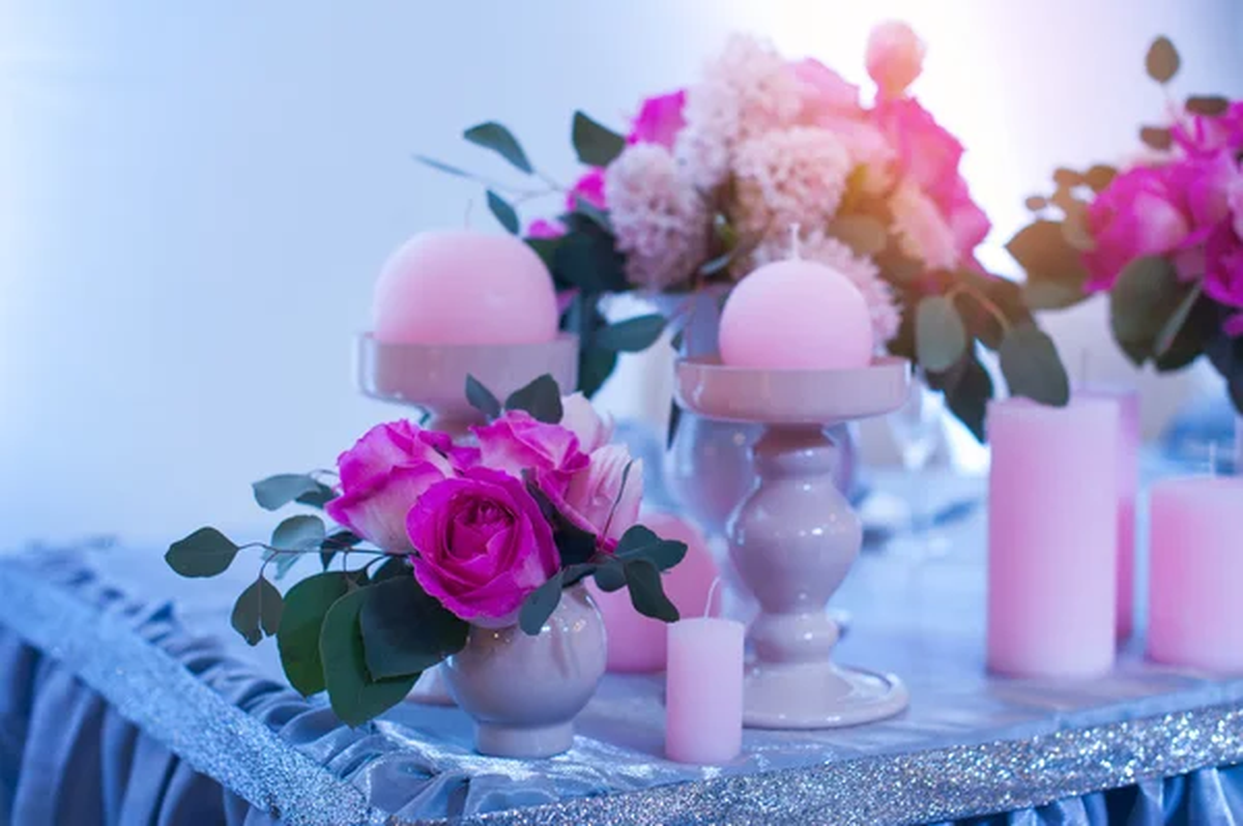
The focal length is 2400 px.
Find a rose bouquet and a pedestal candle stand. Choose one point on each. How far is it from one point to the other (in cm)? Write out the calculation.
Rose bouquet: at (786, 203), depth ≈ 144.4 cm
Pedestal candle stand: at (796, 535), depth ≈ 136.4 cm
Gap in the image plane ≈ 19.5 cm
Depth gap = 144.4 - 136.4 = 8.0 cm
Distance = sqrt(gap in the image plane^2 + depth gap^2) = sqrt(19.5^2 + 8.0^2) = 21.1 cm
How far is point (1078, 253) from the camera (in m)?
1.595
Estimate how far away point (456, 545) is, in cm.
117.8
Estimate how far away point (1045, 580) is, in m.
1.456
